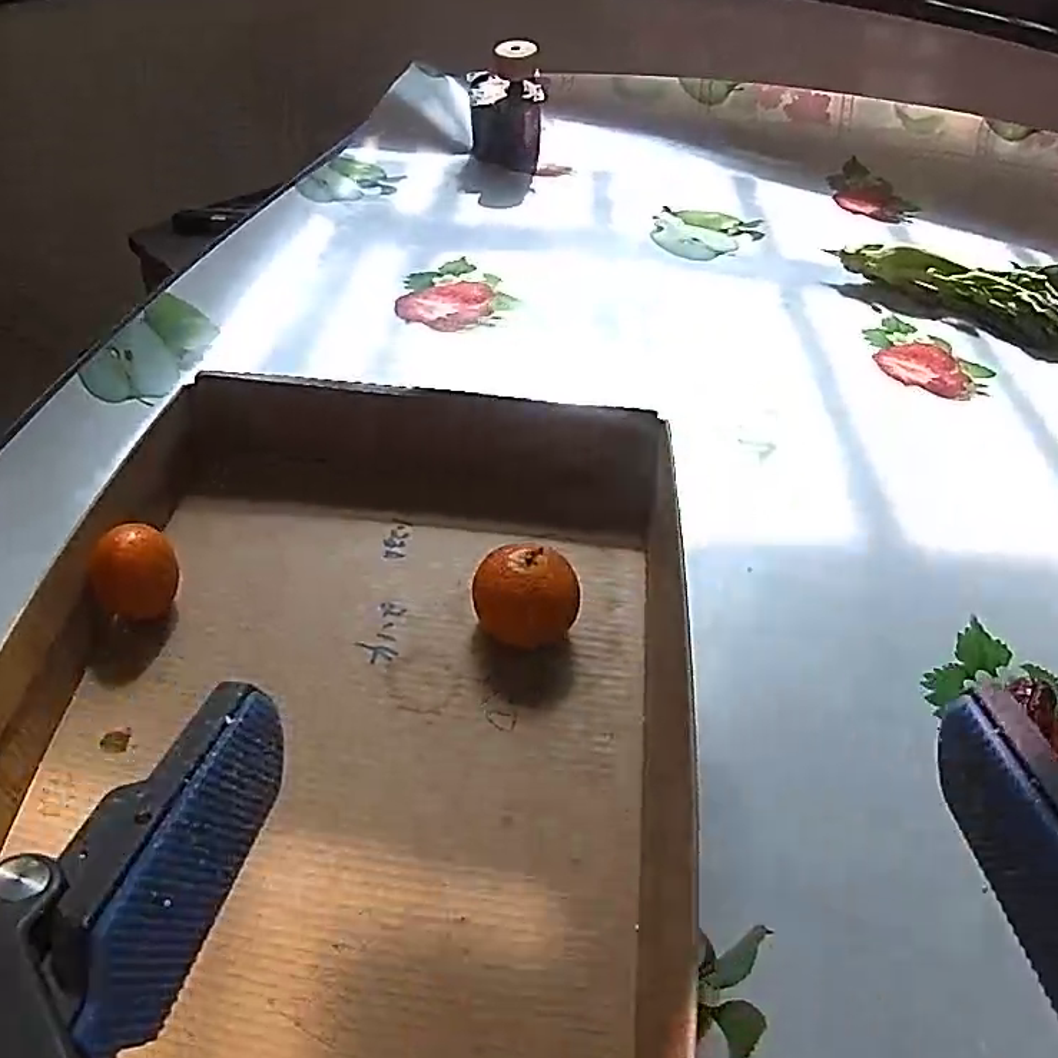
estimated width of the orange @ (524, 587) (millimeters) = 34
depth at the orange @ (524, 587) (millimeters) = 273
